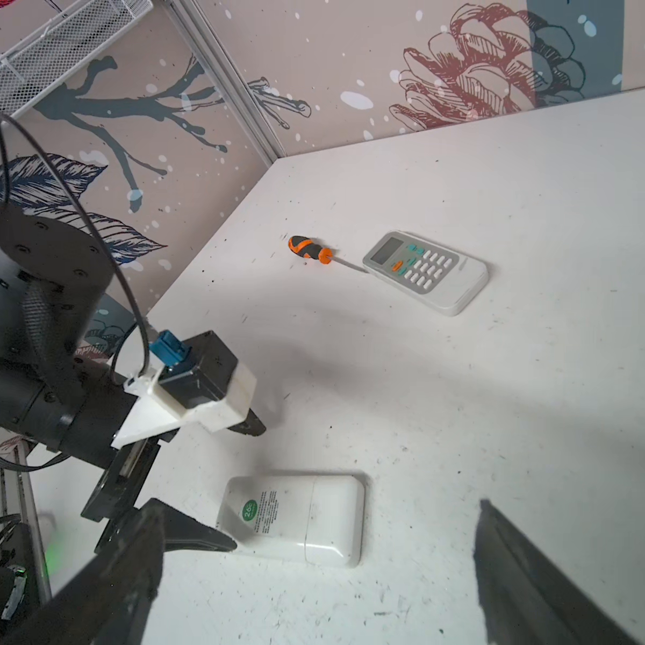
**Question:** Tell me the width of the white remote control in the real world. No need to be exact. Reply in plain English.
**Answer:** To grasp the white remote control, the gripper must open about 6 cm.

**Question:** Who is nearer to the camera, the white remote control or the screwdriver? Reply in plain English.
**Answer:** Measured from the camera, the closer of the white remote control and the screwdriver is the white remote control.

**Question:** What's the 3D distance the white remote control at [435, 274] to the screwdriver at [306, 247]? No need to be exact. Reply in plain English.
**Answer:** distance from the white remote control at [435, 274] to the screwdriver at [306, 247] is roughly 20 cm

